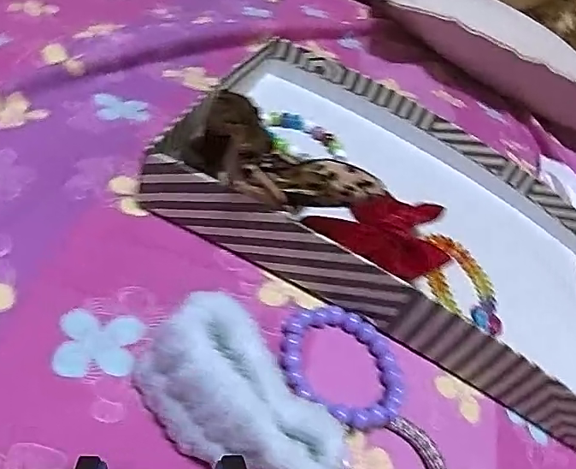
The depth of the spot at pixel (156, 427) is 19.0 cm.
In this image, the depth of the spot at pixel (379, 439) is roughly 22.6 cm.
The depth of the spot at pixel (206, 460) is 17.8 cm.
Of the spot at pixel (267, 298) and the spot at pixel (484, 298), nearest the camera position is the spot at pixel (267, 298).
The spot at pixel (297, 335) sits 24.3 cm from the camera.
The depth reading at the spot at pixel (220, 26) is 44.3 cm.
